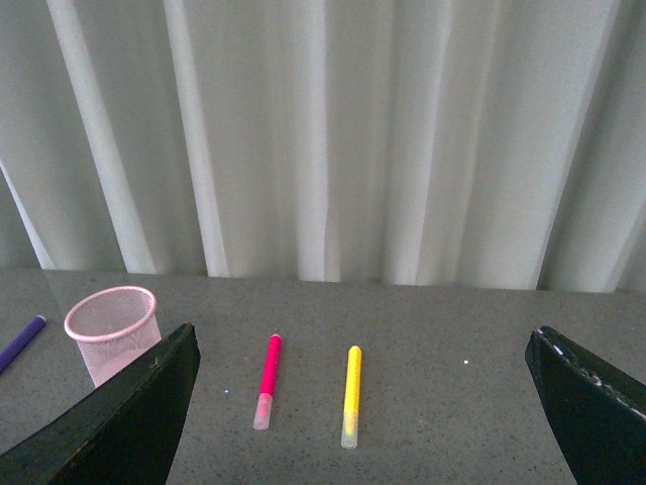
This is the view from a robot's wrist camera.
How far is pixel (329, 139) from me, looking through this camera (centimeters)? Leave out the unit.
53.5
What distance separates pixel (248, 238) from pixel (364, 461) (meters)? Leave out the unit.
0.384
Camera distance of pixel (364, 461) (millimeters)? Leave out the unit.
377
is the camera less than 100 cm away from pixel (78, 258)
Yep.
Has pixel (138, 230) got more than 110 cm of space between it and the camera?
Nope.
